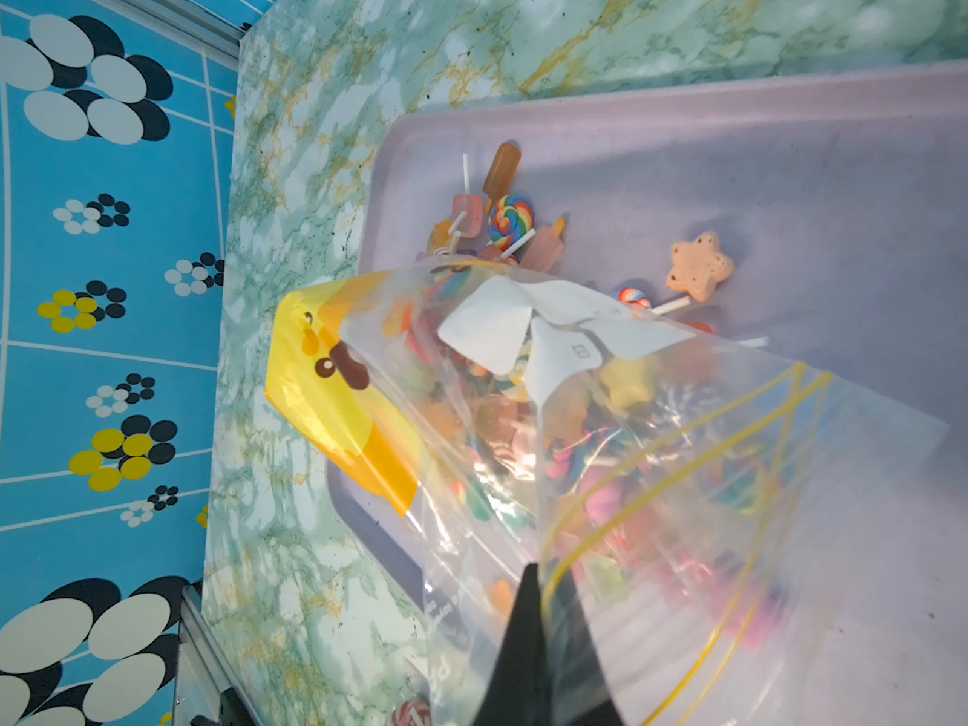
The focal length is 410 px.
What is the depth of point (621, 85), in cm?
18.9
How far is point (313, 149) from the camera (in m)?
0.380
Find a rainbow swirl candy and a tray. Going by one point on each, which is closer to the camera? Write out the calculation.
Rainbow swirl candy: pixel (512, 215), depth ≈ 21.3 cm
Tray: pixel (891, 195), depth ≈ 12.7 cm
Depths: 12.7 < 21.3
Closer: tray
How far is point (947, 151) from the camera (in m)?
0.120
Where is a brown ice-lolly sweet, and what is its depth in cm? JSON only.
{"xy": [500, 177], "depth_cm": 22.4}
